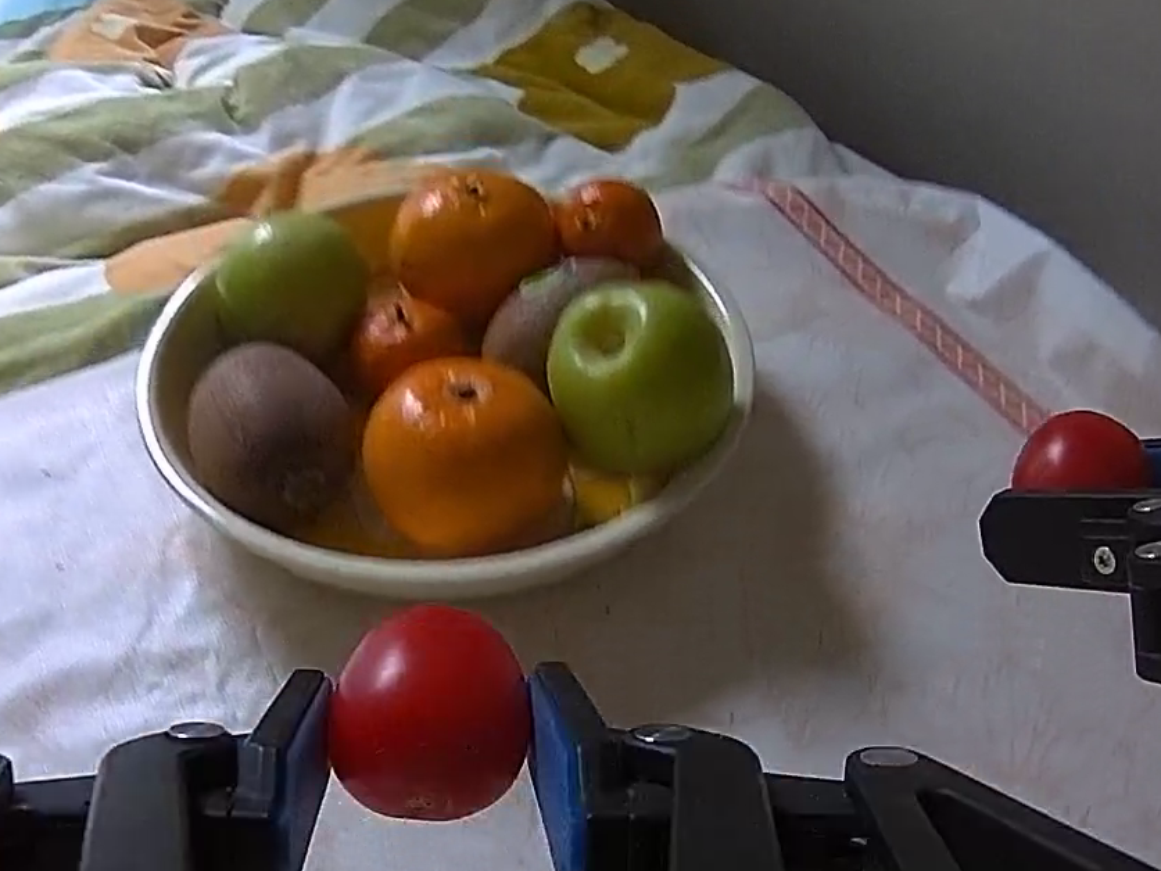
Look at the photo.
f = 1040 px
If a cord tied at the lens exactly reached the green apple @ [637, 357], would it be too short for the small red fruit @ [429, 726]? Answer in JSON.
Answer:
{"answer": "no"}
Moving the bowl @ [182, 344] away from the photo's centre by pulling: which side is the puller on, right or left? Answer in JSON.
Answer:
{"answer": "left"}
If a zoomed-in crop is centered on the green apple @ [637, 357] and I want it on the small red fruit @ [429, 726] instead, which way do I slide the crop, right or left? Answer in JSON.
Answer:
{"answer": "left"}
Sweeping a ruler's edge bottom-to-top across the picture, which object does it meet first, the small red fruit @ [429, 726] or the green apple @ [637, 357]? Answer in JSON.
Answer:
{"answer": "the small red fruit"}
